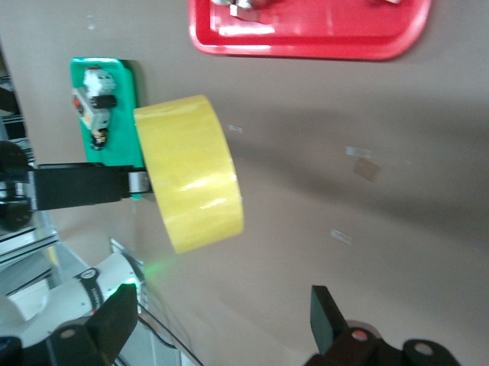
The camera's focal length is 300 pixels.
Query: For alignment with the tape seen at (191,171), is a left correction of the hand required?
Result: Yep
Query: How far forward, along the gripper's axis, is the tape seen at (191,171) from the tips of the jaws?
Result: ~59mm
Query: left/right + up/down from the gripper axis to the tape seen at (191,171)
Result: Left: 29mm, up: 62mm
